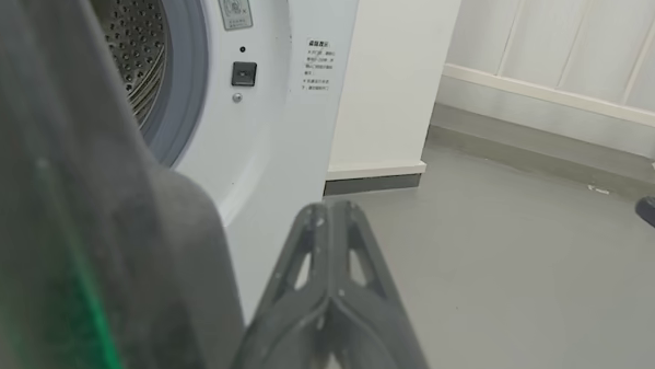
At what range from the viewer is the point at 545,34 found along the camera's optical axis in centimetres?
188.3

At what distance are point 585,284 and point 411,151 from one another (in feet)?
1.737

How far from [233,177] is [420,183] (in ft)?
3.299

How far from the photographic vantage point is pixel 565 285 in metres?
1.151

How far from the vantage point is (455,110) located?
2085mm

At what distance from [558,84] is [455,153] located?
21.56 inches

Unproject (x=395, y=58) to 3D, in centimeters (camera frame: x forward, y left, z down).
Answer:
(126.0, -15.9, -29.7)

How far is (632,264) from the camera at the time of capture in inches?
50.38

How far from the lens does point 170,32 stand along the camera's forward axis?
0.444 metres

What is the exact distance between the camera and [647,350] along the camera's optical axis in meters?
0.995

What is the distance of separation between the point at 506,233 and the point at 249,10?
1.017m

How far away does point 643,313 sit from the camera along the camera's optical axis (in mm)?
1103

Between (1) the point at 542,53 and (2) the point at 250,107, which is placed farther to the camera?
(1) the point at 542,53

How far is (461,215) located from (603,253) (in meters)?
0.356

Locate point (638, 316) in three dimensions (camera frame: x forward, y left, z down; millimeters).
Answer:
(1092, -647, 276)

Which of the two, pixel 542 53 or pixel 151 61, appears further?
pixel 542 53

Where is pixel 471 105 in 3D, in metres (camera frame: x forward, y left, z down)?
(2.102, -0.567, -0.312)

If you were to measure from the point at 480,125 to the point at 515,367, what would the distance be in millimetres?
1244

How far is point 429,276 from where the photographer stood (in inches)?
42.99

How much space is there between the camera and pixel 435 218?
1308 millimetres
